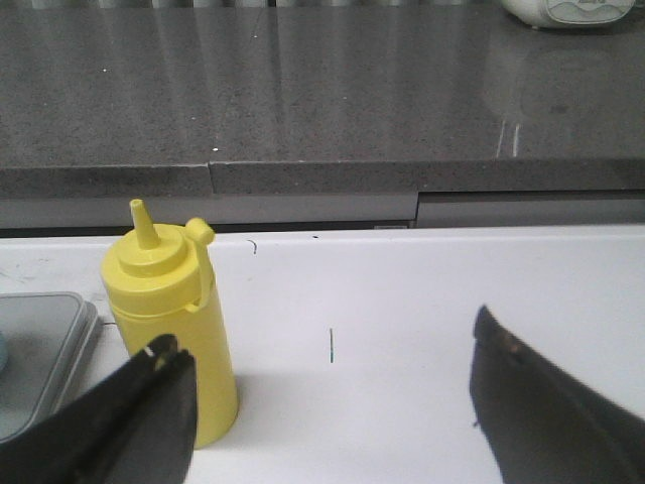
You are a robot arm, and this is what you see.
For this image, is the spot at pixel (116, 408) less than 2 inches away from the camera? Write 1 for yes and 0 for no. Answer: 0
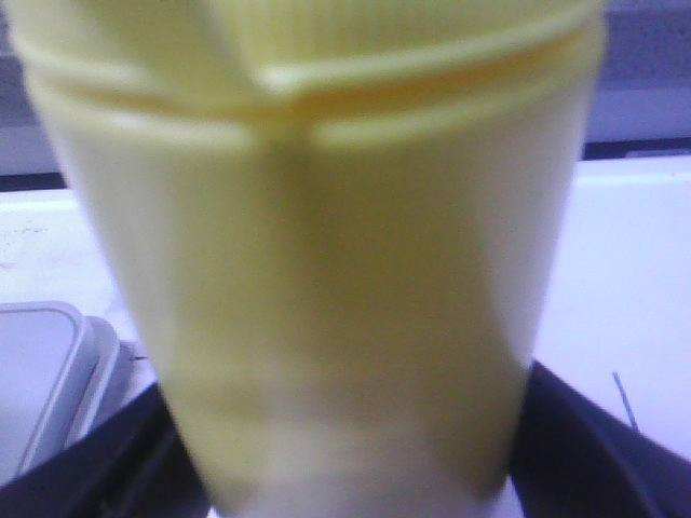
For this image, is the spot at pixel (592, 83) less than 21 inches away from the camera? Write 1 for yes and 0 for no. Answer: 1
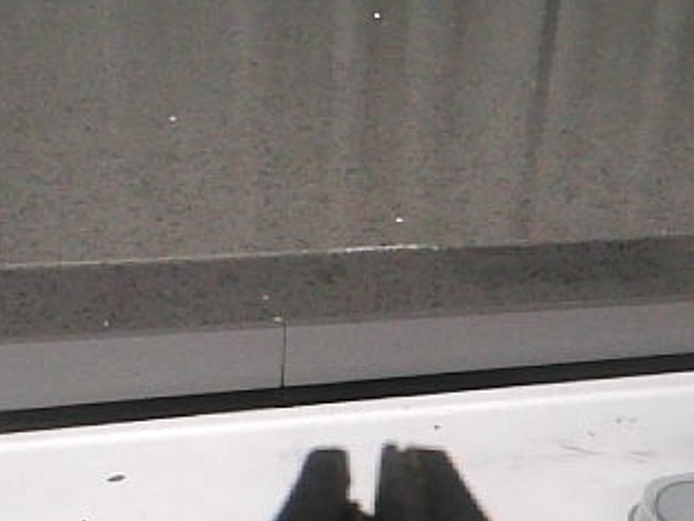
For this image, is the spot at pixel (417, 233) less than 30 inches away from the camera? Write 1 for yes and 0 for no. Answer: 1
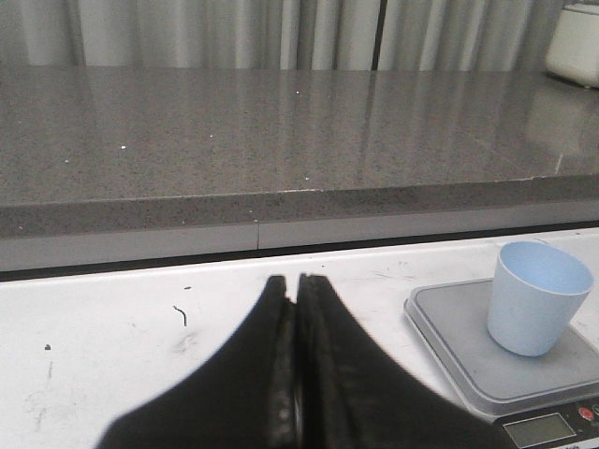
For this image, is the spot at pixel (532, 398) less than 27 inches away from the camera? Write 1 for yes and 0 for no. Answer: 1
